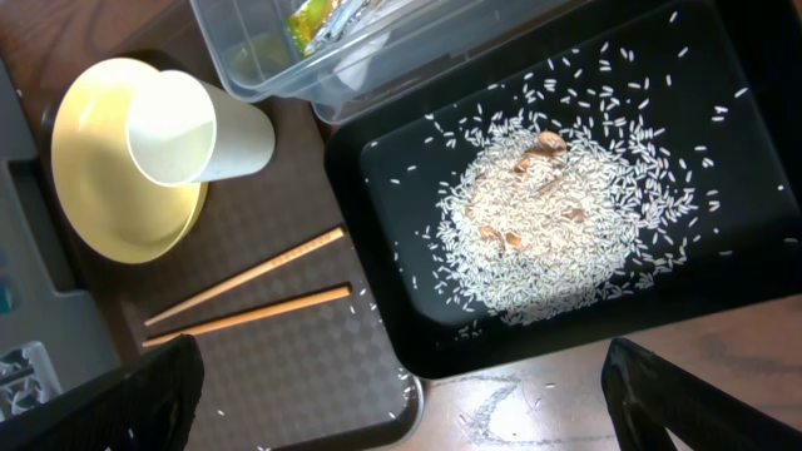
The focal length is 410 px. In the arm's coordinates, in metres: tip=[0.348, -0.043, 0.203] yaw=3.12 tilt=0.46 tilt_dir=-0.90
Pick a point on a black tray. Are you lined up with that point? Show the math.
Black tray: at (742, 39)
Where the gripper would land: (486, 249)
Offset right in the image ≈ 0.143 m
Offset up in the image ≈ 0.130 m
Image right, in the arm's axes = (cos(yaw), sin(yaw)) = (cos(3.12), sin(3.12)) = (-1.000, 0.022)
Image up, in the arm's axes = (-sin(yaw), cos(yaw)) = (-0.022, -1.000)
Move = offset right × image right + offset up × image up = 0.143 × (-1.000, 0.022) + 0.130 × (-0.022, -1.000) = (-0.146, -0.127) m
New position = tip + move = (0.348, -0.043) + (-0.146, -0.127) = (0.202, -0.170) m
Length of the move = √((-0.146)² + (-0.127)²) = 0.194 m
Lined up (within 0.02 m)? 0.194 ≥ 0.02, so no
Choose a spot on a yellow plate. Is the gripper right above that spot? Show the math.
Yellow plate: at (132, 217)
Where the gripper would land: (486, 249)
Offset right in the image ≈ -0.337 m
Offset up in the image ≈ 0.016 m
Image right, in the arm's axes = (cos(yaw), sin(yaw)) = (cos(3.12), sin(3.12)) = (-1.000, 0.022)
Image up, in the arm's axes = (-sin(yaw), cos(yaw)) = (-0.022, -1.000)
Move = offset right × image right + offset up × image up = -0.337 × (-1.000, 0.022) + 0.016 × (-0.022, -1.000) = (0.337, -0.023) m
New position = tip + move = (0.348, -0.043) + (0.337, -0.023) = (0.685, -0.066) m
Length of the move = √(0.337² + (-0.023)²) = 0.338 m
Lined up (within 0.02 m)? 0.338 ≥ 0.02, so no
